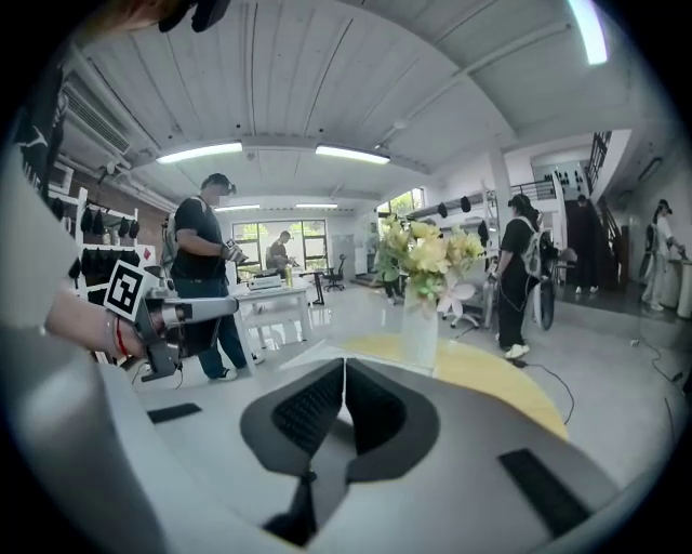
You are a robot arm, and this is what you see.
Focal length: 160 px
Query: Taking depth into account, what's the distance between the point at (249, 318) and the vase at (420, 324), in metres? Number only.
Result: 1.4
Query: Ranking the point at (420, 262) and the point at (249, 318) by distance from the camera, which comes out farther?
Result: point at (249, 318)
Query: Quick one: depth of the vase at (420, 324), in metres? Number only.
Result: 0.3
Query: depth of the point at (239, 146)
Measure in metres. Number only.
Result: 1.6
Query: What's the 3D distance the point at (398, 327) to the point at (406, 137), in metres? Number only.
Result: 3.2
